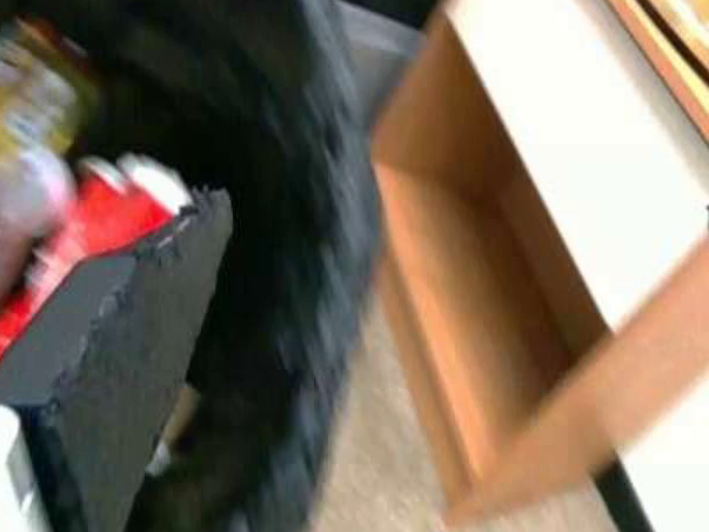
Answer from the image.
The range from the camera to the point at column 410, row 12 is 83.4 cm.
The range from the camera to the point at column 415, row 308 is 73.9 cm.
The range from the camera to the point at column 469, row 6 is 64.3 cm.
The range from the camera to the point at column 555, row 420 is 58.4 cm.
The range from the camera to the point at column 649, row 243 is 46.4 cm.
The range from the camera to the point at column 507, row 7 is 59.3 cm.
